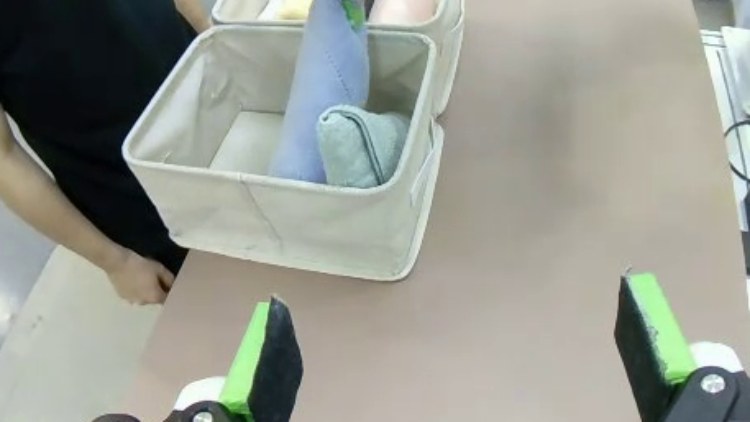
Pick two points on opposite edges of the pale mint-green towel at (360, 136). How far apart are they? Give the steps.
Actual span ≈ 6.8 cm
Edges: (353, 186), (365, 110)
Span in the image = sqrt((365 - 353)^2 + (186 - 110)^2) = 77 px
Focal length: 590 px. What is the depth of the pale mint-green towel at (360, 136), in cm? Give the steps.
Depth = focal length * actual span / span in the image = 590 * 6.8 / 77 = 52.1 cm
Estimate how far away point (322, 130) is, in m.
0.474
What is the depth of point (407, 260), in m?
0.580
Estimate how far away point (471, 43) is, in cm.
82.2
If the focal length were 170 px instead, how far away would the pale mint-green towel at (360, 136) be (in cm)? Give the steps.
Depth = focal length * actual span / span in the image = 170 * 6.8 / 77 = 15.0 cm
